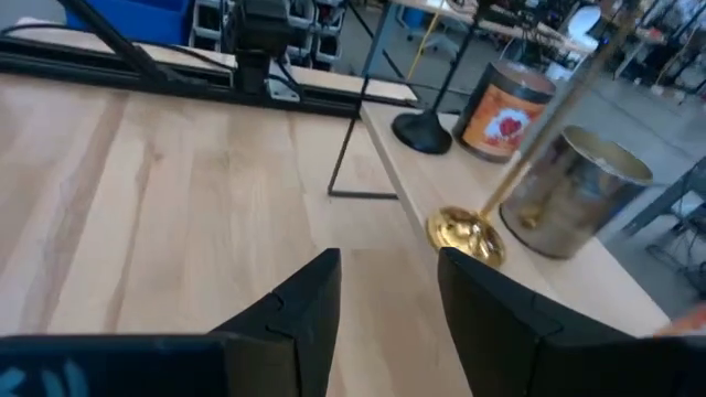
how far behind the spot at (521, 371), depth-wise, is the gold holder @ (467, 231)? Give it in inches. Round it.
Roughly 8 inches.

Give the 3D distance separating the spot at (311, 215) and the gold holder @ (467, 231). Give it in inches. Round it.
Roughly 10 inches.

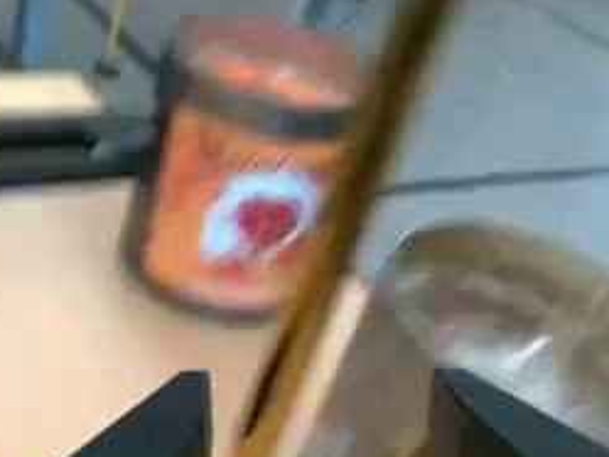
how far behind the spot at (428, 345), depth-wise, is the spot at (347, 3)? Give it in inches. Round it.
Roughly 127 inches.

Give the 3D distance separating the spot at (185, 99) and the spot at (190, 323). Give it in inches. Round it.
Roughly 3 inches.

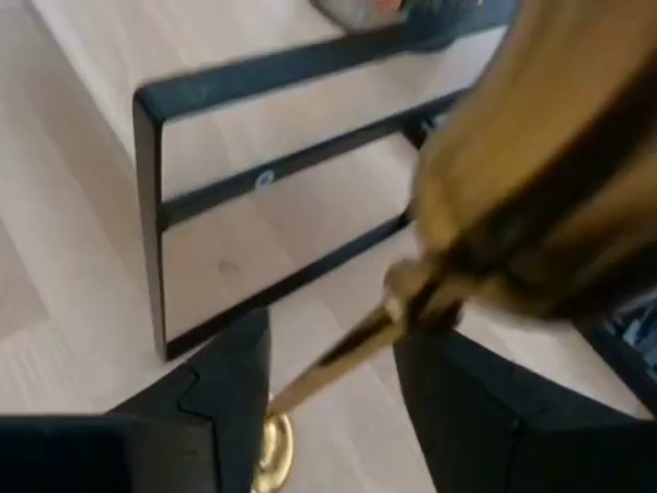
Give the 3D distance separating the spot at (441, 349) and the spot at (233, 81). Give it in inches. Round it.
Roughly 3 inches.

